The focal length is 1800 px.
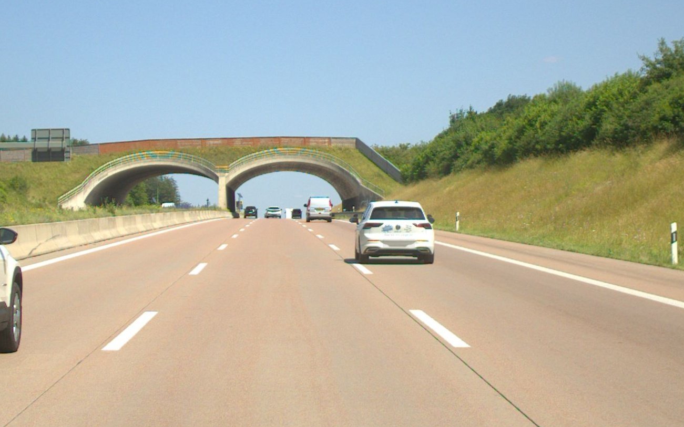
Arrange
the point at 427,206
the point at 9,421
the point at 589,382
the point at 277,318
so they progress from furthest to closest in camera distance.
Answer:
1. the point at 427,206
2. the point at 277,318
3. the point at 589,382
4. the point at 9,421

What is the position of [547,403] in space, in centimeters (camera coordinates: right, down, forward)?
(151, 139, 1333)

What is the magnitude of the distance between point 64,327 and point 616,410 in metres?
8.98

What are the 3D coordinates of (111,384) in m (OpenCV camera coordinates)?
(-1.85, 1.36, 14.39)

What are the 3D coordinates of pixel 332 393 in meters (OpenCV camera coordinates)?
(-0.08, 1.40, 14.09)

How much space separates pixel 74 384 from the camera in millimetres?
14473

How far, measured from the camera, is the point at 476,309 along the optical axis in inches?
960

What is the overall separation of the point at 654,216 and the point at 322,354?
45.5 meters

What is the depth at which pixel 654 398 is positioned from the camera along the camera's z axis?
45.4 ft

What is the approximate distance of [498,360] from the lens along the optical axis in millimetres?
16833

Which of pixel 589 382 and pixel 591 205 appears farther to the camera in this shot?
pixel 591 205

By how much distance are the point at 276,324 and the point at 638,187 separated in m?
55.1

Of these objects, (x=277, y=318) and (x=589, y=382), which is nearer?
(x=589, y=382)

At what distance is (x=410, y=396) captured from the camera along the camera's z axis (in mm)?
13762

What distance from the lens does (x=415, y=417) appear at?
12434 millimetres

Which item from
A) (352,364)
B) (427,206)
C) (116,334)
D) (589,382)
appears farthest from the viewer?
(427,206)

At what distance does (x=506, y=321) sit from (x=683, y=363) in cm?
547

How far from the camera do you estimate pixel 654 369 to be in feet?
52.4

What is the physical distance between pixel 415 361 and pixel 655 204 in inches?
1970

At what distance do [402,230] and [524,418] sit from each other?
1068 inches

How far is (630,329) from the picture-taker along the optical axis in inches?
823

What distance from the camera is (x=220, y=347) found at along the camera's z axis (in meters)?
17.9
